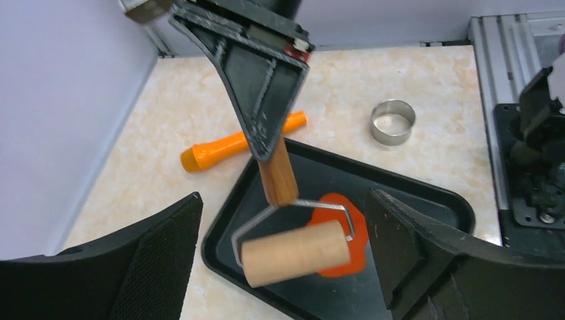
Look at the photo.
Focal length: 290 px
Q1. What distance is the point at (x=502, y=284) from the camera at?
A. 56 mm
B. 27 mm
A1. A. 56 mm

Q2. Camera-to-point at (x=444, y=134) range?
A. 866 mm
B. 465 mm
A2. B. 465 mm

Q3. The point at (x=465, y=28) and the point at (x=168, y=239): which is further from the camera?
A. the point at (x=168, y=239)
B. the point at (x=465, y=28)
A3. B. the point at (x=465, y=28)

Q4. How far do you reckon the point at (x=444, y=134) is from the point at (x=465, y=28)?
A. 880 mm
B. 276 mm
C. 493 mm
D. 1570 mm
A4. B. 276 mm

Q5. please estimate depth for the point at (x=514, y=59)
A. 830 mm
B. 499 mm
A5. B. 499 mm

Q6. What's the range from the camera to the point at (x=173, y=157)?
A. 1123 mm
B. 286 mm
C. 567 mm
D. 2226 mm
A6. C. 567 mm

